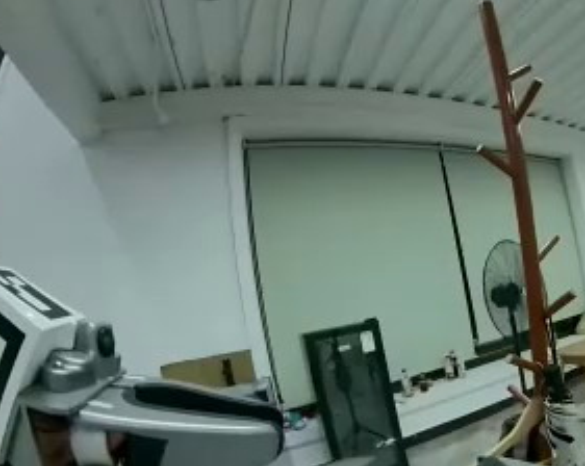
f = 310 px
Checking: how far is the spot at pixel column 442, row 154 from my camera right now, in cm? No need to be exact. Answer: Approximately 270cm.
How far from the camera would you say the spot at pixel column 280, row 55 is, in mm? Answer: Approximately 2170mm.
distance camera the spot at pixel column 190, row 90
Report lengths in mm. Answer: Approximately 2466mm.
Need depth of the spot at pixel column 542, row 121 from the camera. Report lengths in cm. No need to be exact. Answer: Approximately 262cm.
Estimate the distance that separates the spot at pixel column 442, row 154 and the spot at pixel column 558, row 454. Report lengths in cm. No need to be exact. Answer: Approximately 278cm.
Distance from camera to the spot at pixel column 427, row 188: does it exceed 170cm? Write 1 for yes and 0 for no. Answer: 1
